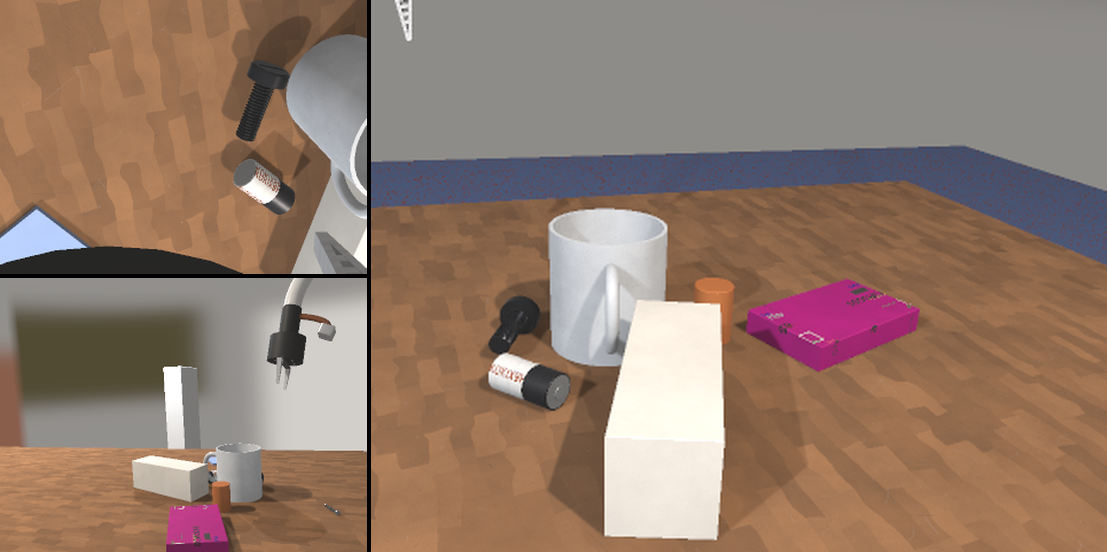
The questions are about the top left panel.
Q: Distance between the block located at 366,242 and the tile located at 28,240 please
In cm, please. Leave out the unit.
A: 27.0
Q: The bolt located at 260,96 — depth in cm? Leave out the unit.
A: 34.3
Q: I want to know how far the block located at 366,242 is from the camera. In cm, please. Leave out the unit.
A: 38.0
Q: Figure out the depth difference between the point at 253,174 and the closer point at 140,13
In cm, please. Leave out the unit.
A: 5.9
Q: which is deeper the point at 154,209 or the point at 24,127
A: point at 154,209
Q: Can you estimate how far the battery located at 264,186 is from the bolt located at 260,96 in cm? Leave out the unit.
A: 7.8
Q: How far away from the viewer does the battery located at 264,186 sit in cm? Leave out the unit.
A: 37.8
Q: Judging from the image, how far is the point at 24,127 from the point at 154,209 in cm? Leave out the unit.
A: 12.9
